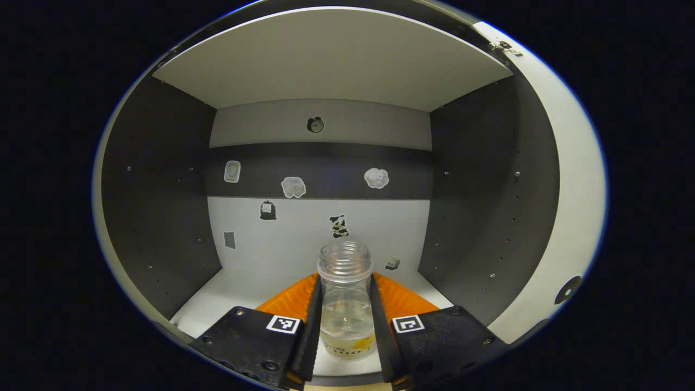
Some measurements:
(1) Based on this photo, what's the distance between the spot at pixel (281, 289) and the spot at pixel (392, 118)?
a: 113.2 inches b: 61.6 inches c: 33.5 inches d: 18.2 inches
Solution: d: 18.2 inches
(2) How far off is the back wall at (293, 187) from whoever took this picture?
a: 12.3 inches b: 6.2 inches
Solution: a: 12.3 inches
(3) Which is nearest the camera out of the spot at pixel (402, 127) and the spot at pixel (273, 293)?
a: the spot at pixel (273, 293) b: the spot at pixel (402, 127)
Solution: a: the spot at pixel (273, 293)
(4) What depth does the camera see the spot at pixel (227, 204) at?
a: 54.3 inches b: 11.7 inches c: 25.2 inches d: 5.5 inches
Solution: b: 11.7 inches
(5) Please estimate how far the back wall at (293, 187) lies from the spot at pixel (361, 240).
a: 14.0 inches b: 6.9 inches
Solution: b: 6.9 inches
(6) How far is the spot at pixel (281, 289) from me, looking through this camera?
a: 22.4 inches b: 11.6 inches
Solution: b: 11.6 inches
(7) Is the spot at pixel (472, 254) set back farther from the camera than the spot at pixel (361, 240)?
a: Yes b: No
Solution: b: No
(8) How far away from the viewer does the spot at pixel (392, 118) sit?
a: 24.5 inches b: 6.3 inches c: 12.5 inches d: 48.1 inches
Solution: c: 12.5 inches
